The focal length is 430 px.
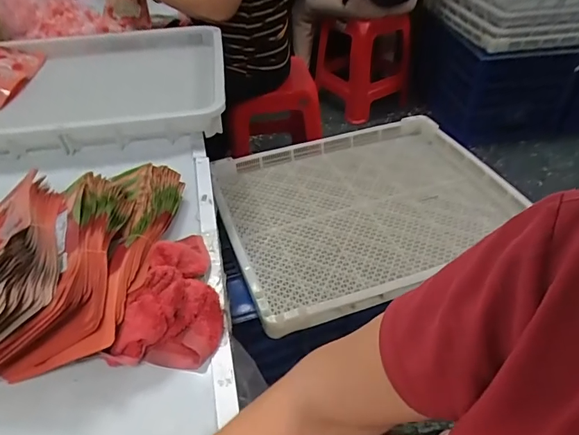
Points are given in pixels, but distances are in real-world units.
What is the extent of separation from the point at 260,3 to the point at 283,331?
90.8 centimetres

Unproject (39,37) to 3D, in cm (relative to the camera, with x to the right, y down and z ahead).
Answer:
(-66.9, -48.3, 114.8)

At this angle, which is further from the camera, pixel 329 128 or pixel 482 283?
pixel 329 128

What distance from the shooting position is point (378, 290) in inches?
31.55

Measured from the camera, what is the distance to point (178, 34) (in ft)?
3.706

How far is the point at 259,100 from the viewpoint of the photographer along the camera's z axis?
1.397 meters

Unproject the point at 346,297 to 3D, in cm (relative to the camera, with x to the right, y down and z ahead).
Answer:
(10.6, 14.7, 79.5)

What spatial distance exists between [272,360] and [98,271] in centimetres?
53.4

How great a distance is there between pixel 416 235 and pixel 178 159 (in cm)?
53.1

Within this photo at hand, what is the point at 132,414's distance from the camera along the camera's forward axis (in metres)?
0.471

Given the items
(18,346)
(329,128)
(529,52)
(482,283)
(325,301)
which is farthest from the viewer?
(329,128)

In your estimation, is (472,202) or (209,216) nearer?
(209,216)

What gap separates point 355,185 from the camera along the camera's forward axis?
1.076 metres

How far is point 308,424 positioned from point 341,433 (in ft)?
0.092

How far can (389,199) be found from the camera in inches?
40.78

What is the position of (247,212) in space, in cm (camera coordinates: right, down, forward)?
(-9.8, -1.2, 100.5)

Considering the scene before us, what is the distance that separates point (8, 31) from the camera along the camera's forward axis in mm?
1134

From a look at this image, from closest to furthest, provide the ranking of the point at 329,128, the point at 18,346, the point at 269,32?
the point at 18,346 < the point at 269,32 < the point at 329,128

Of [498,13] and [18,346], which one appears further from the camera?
[498,13]

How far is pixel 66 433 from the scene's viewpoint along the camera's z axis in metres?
0.456

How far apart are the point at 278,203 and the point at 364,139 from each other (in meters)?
0.337

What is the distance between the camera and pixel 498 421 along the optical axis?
0.222 metres

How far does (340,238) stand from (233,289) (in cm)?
25.5
